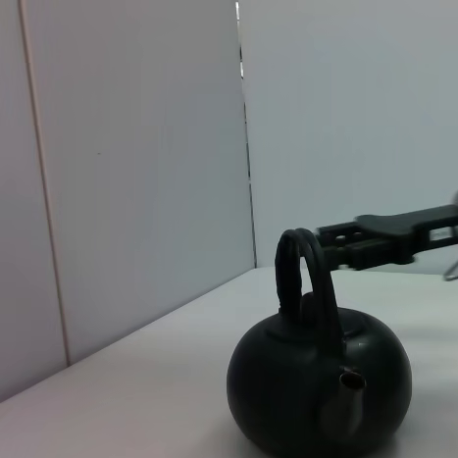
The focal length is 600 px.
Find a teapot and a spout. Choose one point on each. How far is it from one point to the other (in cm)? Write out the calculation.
Teapot: pixel (319, 377), depth ≈ 38.0 cm
Spout: pixel (343, 412), depth ≈ 37.2 cm
Difference in the image plane ≈ 2.5 cm
Depth difference = 38.0 - 37.2 = 0.8 cm
Total distance = √(difference in the image plane² + depth difference²) = √(2.5² + 0.8²) = 2.6 cm
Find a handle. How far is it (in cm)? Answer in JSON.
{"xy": [297, 244], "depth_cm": 42.7}
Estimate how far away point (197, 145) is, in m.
0.817
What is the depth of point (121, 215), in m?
0.681
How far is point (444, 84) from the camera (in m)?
0.822
